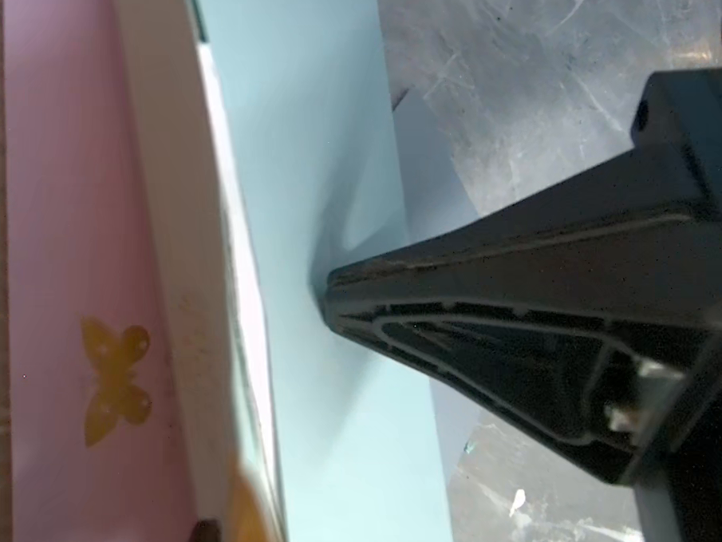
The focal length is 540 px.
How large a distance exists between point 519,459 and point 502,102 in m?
0.144

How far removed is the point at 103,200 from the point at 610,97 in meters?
0.302

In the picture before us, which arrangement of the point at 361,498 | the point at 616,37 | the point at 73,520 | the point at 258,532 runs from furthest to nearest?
the point at 616,37, the point at 361,498, the point at 73,520, the point at 258,532

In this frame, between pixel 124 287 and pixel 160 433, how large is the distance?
35 mm

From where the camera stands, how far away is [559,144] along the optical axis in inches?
11.37

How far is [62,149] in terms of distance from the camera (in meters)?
0.107

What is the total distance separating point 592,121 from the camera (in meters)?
0.318

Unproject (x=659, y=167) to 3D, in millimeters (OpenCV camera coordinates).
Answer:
(62, -22, 135)

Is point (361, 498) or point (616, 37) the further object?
point (616, 37)

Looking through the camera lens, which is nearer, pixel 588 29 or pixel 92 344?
pixel 92 344

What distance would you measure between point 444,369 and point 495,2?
16.6 cm

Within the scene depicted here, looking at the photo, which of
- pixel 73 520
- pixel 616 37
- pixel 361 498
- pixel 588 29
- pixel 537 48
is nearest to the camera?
pixel 73 520

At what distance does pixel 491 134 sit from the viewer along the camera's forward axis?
9.58 inches

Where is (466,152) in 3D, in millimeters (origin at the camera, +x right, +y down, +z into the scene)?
(39, -45, 229)

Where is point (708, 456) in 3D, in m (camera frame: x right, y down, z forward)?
(0.071, 0.037, 0.139)

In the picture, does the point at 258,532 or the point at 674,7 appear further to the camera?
the point at 674,7

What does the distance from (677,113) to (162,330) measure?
12.8 centimetres

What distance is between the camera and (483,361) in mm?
155

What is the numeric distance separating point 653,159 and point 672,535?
7.7cm

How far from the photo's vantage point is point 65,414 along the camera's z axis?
0.353ft

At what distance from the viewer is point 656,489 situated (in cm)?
14.6

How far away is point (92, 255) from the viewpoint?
4.43 inches

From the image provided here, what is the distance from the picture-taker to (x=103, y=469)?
0.114m
